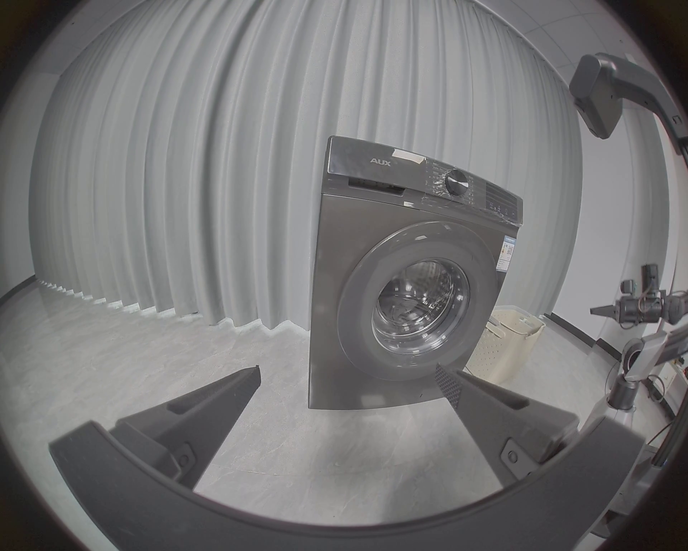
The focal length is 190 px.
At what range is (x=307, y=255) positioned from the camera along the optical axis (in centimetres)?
90.5

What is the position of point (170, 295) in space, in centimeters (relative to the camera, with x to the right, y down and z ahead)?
(-101.2, 12.1, 85.5)

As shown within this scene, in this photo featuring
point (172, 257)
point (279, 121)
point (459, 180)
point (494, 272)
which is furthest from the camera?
point (172, 257)

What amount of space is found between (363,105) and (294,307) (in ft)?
3.599

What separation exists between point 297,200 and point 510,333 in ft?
3.814

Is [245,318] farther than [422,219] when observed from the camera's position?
Yes

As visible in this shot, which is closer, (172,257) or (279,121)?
(279,121)

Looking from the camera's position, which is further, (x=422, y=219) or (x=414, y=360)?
(x=414, y=360)

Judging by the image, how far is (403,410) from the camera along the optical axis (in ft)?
2.054

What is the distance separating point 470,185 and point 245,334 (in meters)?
1.163

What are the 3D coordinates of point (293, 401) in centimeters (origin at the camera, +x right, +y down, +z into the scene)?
(-18.8, 49.2, 62.1)

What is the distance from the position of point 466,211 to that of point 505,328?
2.121 feet

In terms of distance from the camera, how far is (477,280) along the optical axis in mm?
473

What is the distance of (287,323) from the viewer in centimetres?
108.4

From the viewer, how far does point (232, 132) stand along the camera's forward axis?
2.082 feet

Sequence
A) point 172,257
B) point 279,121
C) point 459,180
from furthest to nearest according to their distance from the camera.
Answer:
point 172,257, point 279,121, point 459,180

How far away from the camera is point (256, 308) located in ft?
3.420

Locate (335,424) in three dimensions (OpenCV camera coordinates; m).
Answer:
(-0.022, 0.537, 0.556)

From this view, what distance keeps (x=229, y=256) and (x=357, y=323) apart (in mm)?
746

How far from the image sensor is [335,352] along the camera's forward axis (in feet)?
1.622

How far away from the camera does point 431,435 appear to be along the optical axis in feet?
1.685

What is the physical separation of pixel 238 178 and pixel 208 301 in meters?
0.671

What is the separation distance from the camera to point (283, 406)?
1.944 feet
